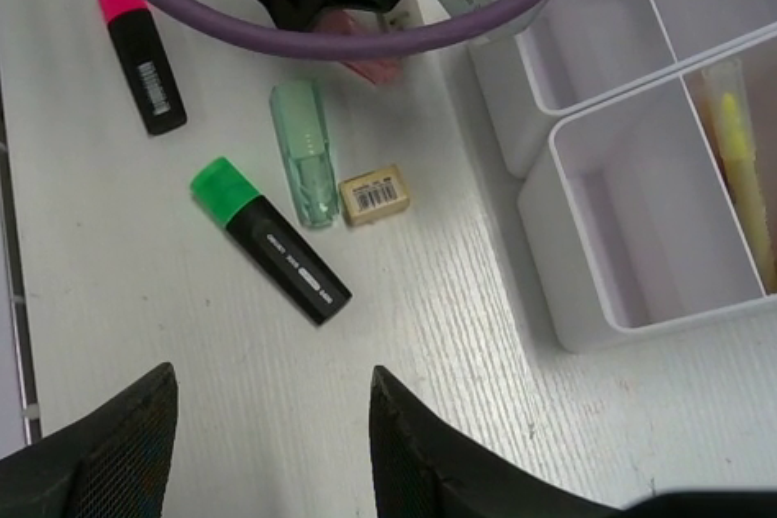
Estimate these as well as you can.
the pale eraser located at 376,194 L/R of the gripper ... right
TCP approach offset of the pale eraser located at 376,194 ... 18 cm
